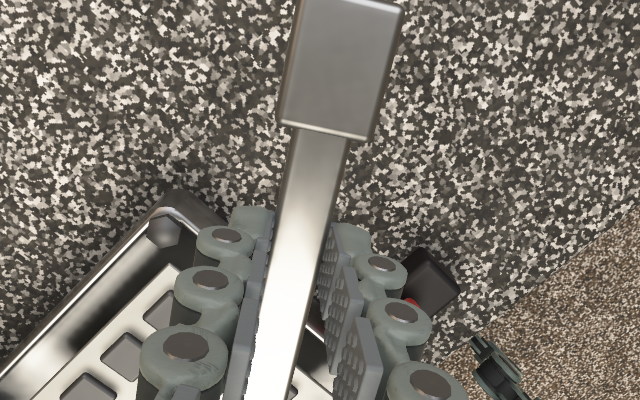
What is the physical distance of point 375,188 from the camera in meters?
0.46

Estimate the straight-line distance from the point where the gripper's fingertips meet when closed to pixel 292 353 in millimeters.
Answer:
40

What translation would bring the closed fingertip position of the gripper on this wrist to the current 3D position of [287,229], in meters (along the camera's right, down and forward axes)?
(-0.003, -0.012, 0.011)

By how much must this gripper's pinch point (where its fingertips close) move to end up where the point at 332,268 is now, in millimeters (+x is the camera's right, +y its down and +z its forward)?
(10, -2, -3)

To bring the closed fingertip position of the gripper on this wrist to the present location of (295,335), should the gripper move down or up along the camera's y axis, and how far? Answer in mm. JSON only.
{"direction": "down", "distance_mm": 24}

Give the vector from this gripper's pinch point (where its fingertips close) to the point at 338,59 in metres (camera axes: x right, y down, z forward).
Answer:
(0.012, -0.060, -0.007)

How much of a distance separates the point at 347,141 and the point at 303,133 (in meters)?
0.01

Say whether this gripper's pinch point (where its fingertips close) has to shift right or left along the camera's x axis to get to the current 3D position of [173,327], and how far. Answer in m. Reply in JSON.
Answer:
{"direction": "left", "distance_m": 0.020}

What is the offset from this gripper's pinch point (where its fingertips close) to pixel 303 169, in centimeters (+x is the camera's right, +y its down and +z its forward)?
(0.2, -3.1, 0.4)

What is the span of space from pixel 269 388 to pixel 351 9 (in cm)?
12.7

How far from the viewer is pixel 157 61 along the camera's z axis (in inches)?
16.33

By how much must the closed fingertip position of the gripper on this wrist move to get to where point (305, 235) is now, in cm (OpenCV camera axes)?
(0.2, -1.1, 1.2)

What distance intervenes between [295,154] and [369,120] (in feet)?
0.08

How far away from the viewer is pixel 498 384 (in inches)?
41.00

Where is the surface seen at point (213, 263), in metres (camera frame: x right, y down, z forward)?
(-0.027, 0.016, 0.128)

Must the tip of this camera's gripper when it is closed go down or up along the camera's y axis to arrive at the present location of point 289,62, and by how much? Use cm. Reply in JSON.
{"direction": "up", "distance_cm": 6.0}

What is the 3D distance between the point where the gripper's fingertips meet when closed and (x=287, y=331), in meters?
0.03

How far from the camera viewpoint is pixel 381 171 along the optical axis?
0.45m

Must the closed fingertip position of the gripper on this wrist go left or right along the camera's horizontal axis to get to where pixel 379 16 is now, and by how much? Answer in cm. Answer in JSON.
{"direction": "right", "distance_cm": 2.3}

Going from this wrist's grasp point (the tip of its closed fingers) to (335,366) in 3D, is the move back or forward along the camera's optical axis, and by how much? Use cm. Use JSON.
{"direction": "back", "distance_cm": 2.3}
